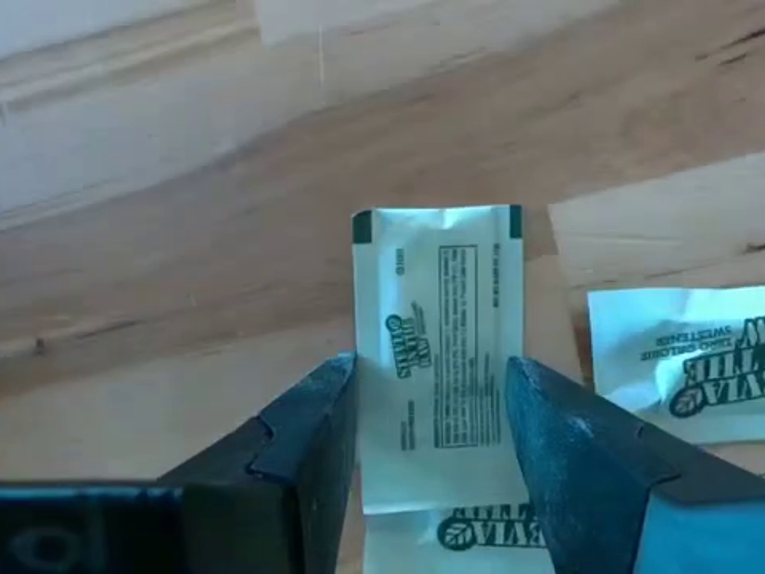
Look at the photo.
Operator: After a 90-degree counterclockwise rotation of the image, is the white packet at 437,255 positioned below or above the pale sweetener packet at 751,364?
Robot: Below
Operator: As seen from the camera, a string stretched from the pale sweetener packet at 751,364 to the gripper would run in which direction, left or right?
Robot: Left
